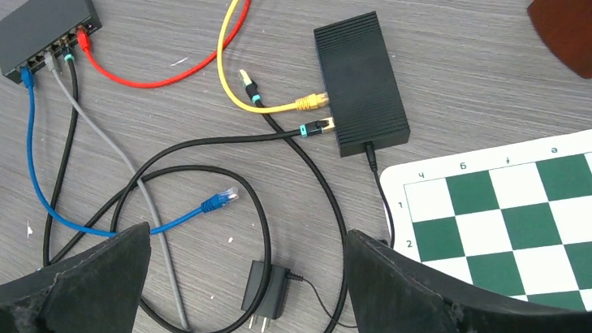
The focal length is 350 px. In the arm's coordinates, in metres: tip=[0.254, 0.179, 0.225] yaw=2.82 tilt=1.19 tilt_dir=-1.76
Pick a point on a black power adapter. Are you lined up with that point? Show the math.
Black power adapter: pixel (270, 310)
Spot straight below the gripper: (310, 272)
Error right in the image ≈ -0.035 m
Error up in the image ≈ -0.036 m
Image right, in the arm's axes = (cos(yaw), sin(yaw)) = (cos(2.82), sin(2.82)) = (-0.949, 0.316)
Image up, in the arm's axes = (-sin(yaw), cos(yaw)) = (-0.316, -0.949)
Move = error right * image right + error up * image up = -0.035 * (-0.949, 0.316) + (-0.036) * (-0.316, -0.949) = (0.045, 0.023) m
Target = tip + move = (0.254, 0.179) + (0.045, 0.023) = (0.299, 0.202) m
Length of the move = sqrt(0.045^2 + 0.023^2) = 0.051 m
Lined up (within 0.02 m)? 0.051 >= 0.02, so no
